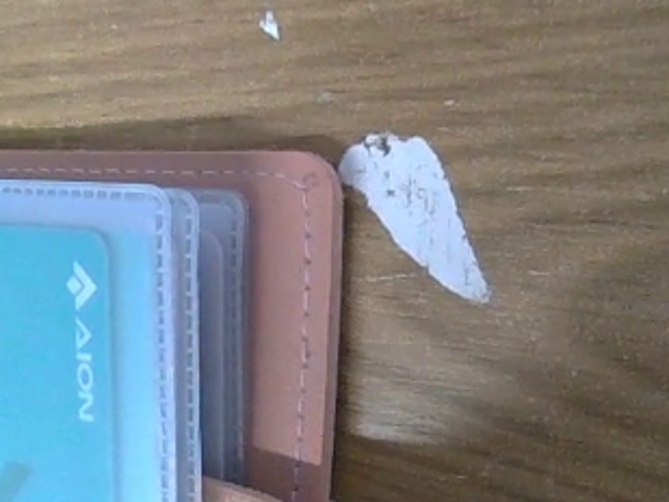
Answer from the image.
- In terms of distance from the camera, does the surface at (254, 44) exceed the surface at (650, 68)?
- Yes
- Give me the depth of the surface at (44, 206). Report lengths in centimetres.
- 9.9 cm
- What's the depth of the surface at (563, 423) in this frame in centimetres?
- 8.8 cm
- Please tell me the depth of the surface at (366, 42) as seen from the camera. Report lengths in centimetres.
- 9.6 cm
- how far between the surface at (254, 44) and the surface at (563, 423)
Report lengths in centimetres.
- 5.6 cm
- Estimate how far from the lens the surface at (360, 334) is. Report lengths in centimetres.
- 9.8 cm
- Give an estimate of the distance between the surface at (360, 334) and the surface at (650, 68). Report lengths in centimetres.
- 4.2 cm
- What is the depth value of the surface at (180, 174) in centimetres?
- 10.5 cm
